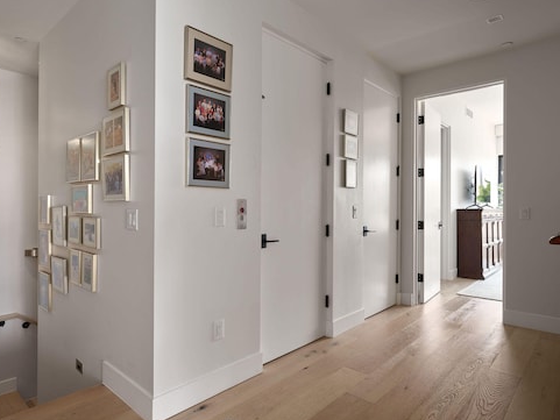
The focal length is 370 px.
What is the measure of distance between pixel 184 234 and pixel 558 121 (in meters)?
3.49

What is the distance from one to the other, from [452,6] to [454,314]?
2.86 metres

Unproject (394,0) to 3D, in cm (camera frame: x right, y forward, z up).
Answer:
(83, 284, 154)

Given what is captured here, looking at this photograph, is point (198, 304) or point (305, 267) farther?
point (305, 267)

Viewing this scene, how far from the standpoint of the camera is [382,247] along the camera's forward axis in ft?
13.6

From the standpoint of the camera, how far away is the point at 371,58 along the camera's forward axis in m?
3.90

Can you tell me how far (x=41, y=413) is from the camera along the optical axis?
1899 mm

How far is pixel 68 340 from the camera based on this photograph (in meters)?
2.70

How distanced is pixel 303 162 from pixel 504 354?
209 centimetres

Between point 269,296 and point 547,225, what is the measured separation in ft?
8.82

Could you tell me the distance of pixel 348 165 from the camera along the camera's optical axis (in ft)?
11.2

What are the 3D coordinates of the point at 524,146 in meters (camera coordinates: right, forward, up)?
(2.26, 3.74, 0.60)

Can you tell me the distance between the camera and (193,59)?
2.05 metres

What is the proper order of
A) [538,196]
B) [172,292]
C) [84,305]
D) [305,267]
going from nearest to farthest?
1. [172,292]
2. [84,305]
3. [305,267]
4. [538,196]

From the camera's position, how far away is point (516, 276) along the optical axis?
3779 mm

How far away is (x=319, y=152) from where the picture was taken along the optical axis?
3.22 m

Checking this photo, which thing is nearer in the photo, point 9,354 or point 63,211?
point 63,211

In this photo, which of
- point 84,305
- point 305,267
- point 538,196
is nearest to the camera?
point 84,305

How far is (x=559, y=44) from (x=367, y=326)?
3.05 m

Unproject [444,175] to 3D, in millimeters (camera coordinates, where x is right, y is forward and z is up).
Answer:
(2434, 5892, 527)

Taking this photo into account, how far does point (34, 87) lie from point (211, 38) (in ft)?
9.26

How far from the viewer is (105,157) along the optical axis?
2.25 meters

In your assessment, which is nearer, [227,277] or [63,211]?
[227,277]
